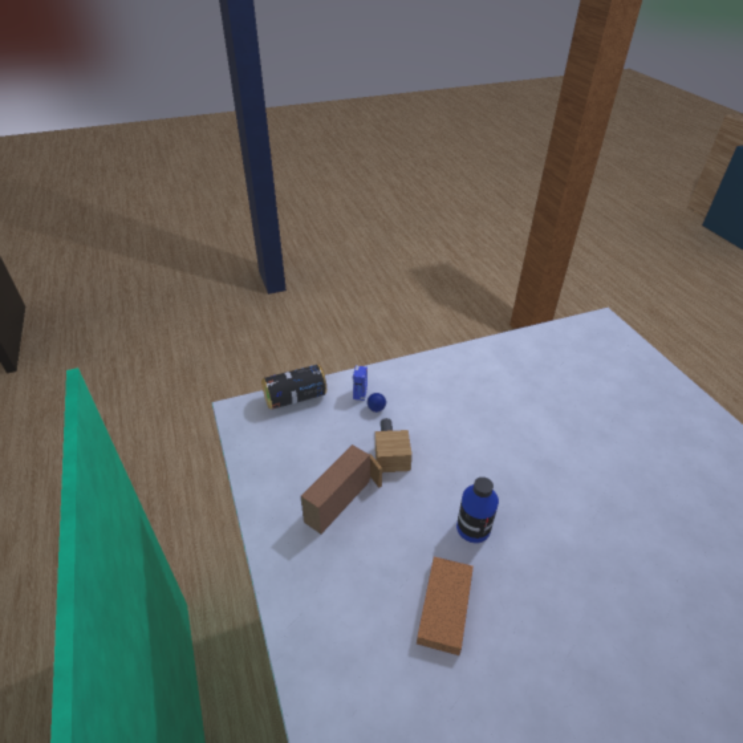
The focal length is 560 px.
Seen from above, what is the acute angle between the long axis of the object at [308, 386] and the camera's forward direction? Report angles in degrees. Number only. 68
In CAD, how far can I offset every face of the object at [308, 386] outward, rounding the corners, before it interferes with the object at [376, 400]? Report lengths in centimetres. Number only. 8.5
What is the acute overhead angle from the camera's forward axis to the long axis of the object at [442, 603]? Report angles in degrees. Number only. 14
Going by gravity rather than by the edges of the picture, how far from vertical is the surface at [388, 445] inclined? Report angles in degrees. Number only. 90
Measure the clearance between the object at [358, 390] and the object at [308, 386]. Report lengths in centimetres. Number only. 5.2
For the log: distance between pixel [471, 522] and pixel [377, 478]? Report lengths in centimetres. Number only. 18.7
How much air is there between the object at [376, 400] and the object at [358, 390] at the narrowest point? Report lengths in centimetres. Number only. 1.4
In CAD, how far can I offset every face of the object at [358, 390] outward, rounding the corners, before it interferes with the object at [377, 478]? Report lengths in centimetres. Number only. 18.3
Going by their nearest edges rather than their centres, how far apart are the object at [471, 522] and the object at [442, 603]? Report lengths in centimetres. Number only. 5.4
